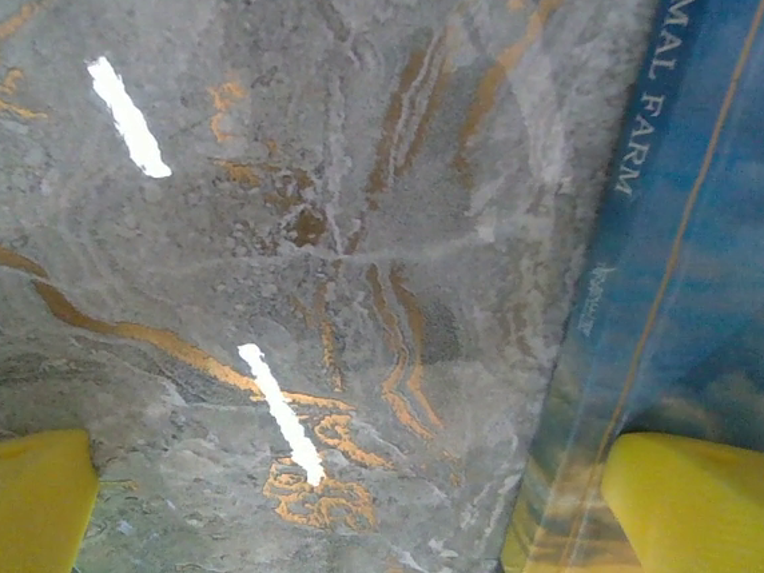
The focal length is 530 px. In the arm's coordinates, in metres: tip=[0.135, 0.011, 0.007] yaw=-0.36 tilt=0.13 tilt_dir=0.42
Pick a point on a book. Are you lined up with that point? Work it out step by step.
Book: pixel (687, 205)
Where the gripper would land: (353, 452)
Offset right in the image ≈ 0.044 m
Offset up in the image ≈ 0.047 m
Image right, in the arm's axes = (cos(yaw), sin(yaw)) = (cos(-0.36), sin(-0.36)) = (0.936, -0.352)
Image up, in the arm's axes = (-sin(yaw), cos(yaw)) = (0.352, 0.936)
Move = offset right × image right + offset up × image up = 0.044 × (0.936, -0.352) + 0.047 × (0.352, 0.936) = (0.058, 0.029) m
Goal = tip + move = (0.135, 0.011) + (0.058, 0.029) = (0.193, 0.040) m
Distance to move = √(0.058² + 0.029²) = 0.065 m
Lined up (within 0.02 m)? 0.065 ≥ 0.02, so no
